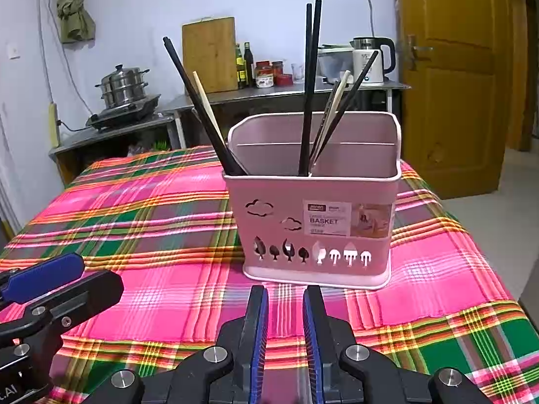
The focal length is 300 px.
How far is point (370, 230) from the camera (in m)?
0.238
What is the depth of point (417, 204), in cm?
36.2
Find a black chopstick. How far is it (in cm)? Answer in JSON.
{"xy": [231, 165], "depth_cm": 25.0}
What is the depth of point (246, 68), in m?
1.522
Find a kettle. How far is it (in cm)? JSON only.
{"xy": [362, 41], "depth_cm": 117.1}
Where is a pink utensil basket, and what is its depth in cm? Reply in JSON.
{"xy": [321, 227], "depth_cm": 24.9}
